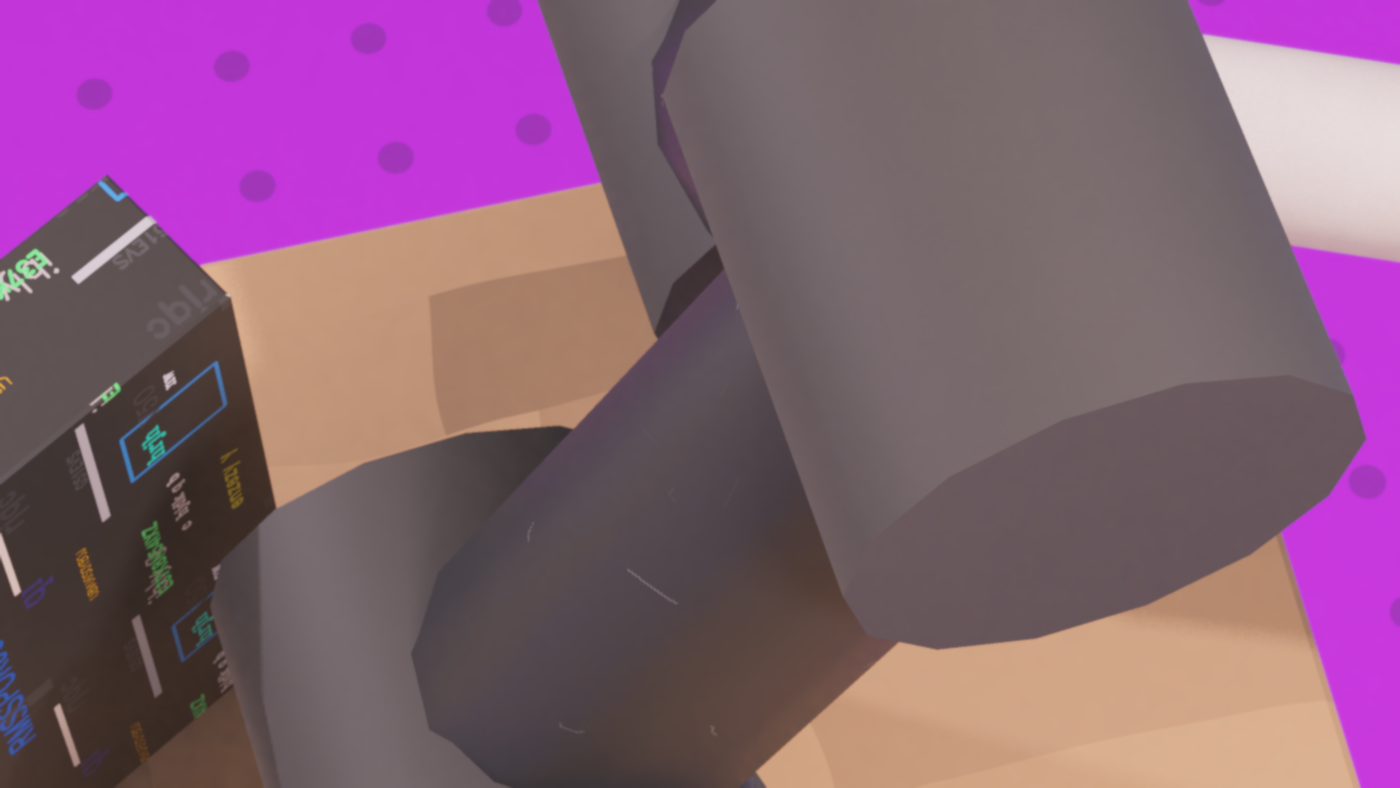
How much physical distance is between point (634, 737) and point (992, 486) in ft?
0.426

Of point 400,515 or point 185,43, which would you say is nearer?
point 400,515

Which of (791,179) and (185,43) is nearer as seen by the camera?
(791,179)

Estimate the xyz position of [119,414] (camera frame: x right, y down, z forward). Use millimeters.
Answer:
(-114, 4, 937)

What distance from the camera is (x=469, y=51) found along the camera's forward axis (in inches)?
76.25

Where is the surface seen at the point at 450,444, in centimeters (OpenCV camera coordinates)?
(-4.8, 1.0, 92.4)

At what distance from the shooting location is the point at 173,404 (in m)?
0.952

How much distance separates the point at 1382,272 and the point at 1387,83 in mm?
912

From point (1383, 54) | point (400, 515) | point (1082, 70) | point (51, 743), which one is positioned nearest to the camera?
point (1082, 70)

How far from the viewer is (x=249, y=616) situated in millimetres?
934

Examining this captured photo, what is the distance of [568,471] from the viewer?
0.867 m

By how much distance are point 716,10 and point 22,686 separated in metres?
0.268

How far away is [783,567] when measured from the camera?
83.1cm

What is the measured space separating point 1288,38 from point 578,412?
87.9cm

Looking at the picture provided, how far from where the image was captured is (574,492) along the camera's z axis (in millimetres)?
862

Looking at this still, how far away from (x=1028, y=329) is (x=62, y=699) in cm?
32.5

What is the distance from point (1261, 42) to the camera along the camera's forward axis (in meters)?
1.935

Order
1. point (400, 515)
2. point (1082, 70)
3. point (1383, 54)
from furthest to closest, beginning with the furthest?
1. point (1383, 54)
2. point (400, 515)
3. point (1082, 70)

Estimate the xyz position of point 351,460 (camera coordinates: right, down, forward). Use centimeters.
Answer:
(-8.1, 1.5, 110.7)

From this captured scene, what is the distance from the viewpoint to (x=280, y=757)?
3.031 ft

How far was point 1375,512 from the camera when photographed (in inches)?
72.63

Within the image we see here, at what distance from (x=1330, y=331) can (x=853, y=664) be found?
1.043 m
